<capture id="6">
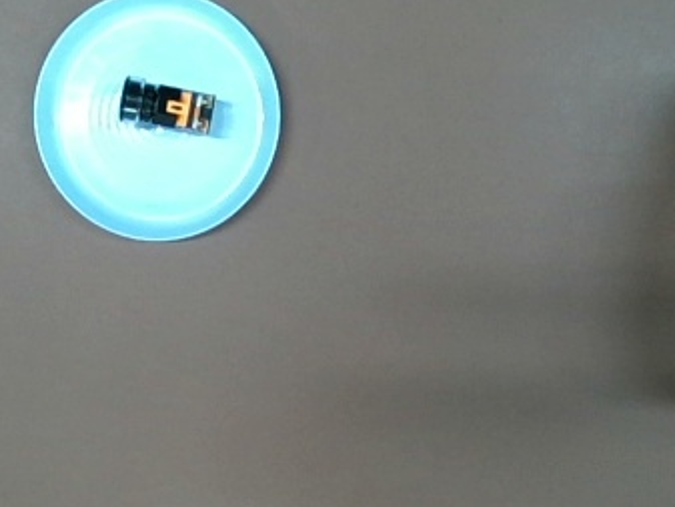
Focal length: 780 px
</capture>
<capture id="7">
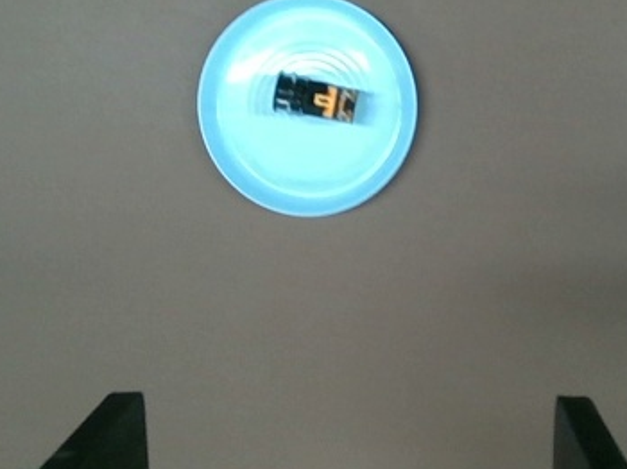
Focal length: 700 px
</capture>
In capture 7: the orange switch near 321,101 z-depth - 0.55 m
